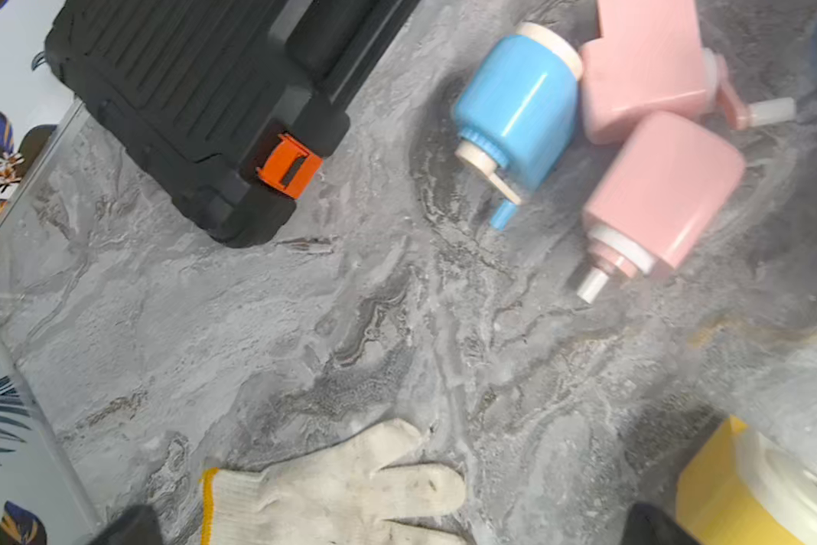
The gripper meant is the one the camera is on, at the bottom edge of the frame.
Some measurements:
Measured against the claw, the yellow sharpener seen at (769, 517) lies right.
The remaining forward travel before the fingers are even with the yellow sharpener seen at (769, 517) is 8.1 cm.
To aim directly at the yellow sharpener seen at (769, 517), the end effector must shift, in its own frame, down.
